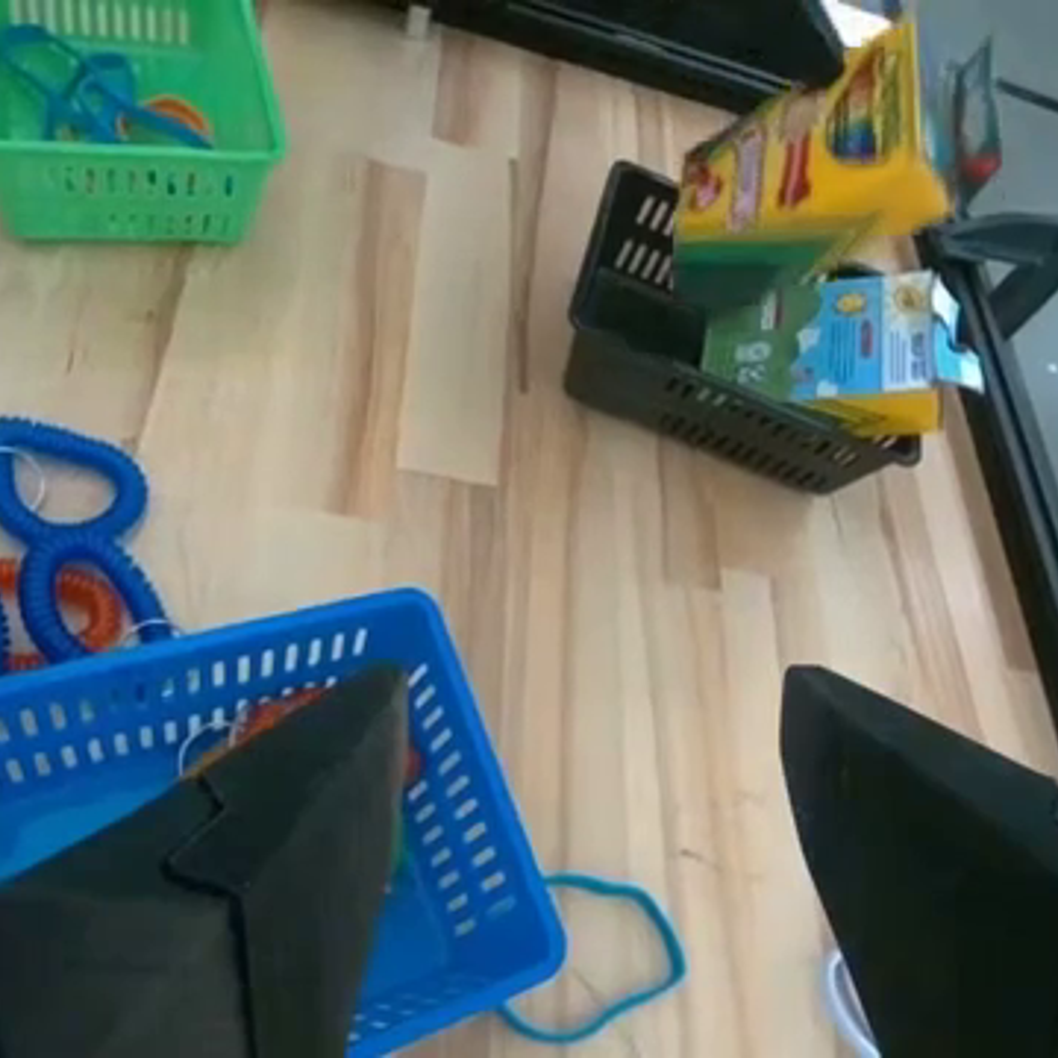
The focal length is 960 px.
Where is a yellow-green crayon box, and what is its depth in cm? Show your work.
Position in the image: (815, 177)
Edge pixels: (676, 242), (926, 117)
Size in pixels = sqrt((926 - 676)**2 + (242 - 117)**2) = 280 px
Actual size ~ 10.3 cm
Distance = focal length * actual size / size in pixels = 960 * 10.3 / 280 = 35.3 cm
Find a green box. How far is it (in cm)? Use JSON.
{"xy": [116, 192], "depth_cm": 35.7}
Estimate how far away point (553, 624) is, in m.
0.358
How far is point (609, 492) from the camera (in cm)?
39.9
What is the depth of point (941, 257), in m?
0.538
